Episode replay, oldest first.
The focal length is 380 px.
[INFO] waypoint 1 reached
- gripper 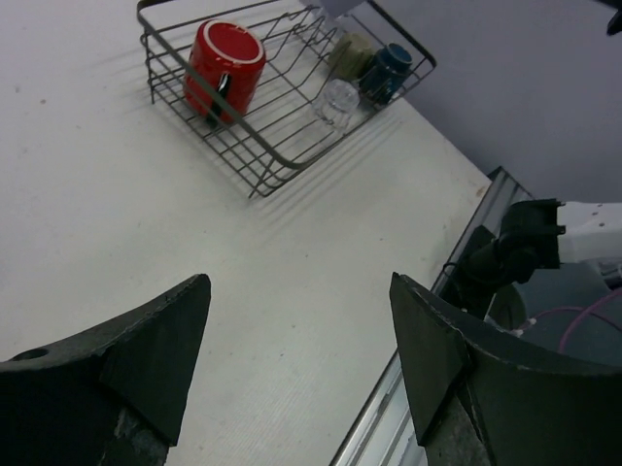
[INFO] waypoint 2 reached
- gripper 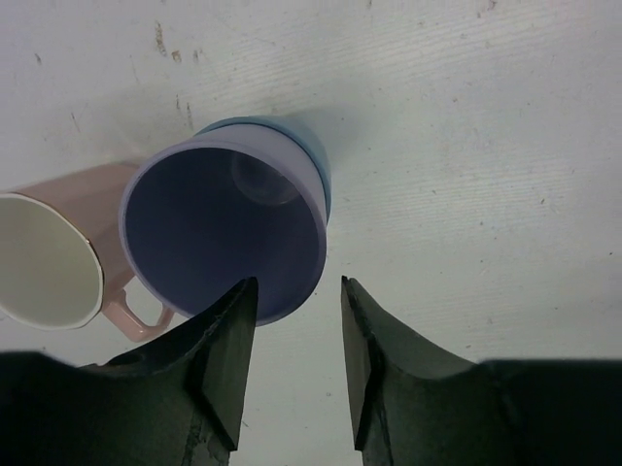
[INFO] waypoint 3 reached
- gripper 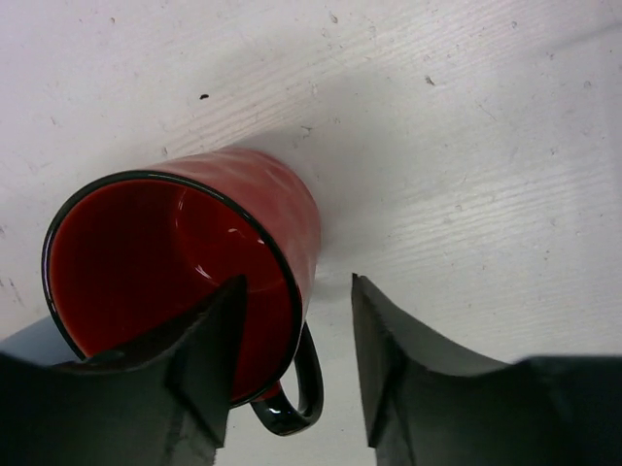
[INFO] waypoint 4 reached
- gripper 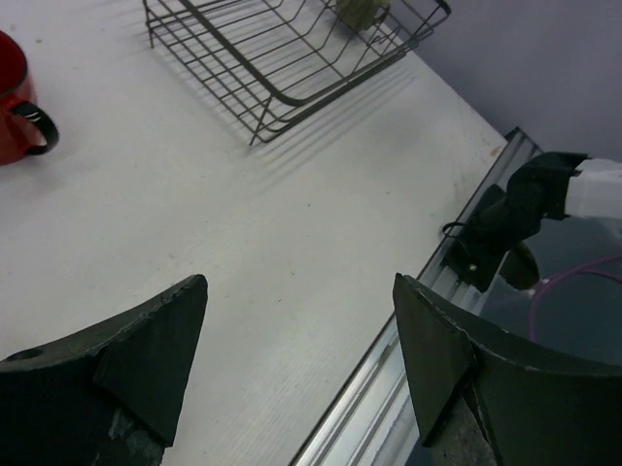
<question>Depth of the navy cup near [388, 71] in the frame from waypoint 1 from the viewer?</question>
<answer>about 603 millimeters</answer>
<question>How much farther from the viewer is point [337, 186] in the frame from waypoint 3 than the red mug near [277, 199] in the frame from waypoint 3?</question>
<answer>about 49 millimeters</answer>
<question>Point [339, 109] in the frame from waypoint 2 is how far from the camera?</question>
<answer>about 261 millimeters</answer>
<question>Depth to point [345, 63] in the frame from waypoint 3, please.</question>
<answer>about 169 millimeters</answer>
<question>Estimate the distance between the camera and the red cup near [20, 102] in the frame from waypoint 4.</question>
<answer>about 293 millimeters</answer>
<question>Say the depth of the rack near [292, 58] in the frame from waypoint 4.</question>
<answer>about 554 millimeters</answer>
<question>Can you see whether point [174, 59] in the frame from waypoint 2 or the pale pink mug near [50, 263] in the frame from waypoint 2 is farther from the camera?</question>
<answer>point [174, 59] in the frame from waypoint 2</answer>
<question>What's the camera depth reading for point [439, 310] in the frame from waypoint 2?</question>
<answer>about 313 millimeters</answer>
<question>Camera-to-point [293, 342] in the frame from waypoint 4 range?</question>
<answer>about 378 millimeters</answer>
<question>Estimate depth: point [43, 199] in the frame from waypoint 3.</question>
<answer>about 213 millimeters</answer>
